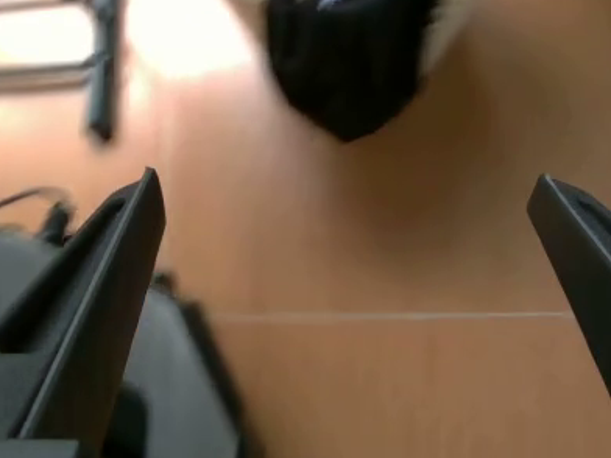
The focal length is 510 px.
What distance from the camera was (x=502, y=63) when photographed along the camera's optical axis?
2.373 feet

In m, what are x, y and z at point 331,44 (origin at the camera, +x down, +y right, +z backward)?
(-0.180, 0.026, -0.485)

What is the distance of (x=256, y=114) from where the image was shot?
0.761m

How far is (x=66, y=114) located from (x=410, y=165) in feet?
1.793

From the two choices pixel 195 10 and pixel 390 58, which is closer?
pixel 390 58

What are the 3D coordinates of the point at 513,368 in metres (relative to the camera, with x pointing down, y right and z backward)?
(0.188, 0.282, -0.675)

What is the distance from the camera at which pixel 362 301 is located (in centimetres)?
70.9

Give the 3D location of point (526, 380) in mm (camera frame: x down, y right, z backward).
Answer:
(204, 297, -671)

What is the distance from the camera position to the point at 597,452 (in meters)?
0.650

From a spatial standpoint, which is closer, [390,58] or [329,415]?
[390,58]

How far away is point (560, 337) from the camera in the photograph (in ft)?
2.214

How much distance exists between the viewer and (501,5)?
0.733 m

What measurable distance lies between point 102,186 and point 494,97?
0.610m

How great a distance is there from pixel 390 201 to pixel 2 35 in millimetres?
690

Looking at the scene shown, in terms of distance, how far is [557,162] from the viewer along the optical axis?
70.4 centimetres

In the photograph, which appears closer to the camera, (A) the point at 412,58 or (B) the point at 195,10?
(A) the point at 412,58

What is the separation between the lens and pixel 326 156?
2.437 ft

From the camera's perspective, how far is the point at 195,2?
2.576 feet

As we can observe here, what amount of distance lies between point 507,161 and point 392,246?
206 mm

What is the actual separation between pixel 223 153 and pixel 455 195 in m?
0.349

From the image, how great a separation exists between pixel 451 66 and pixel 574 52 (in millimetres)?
177
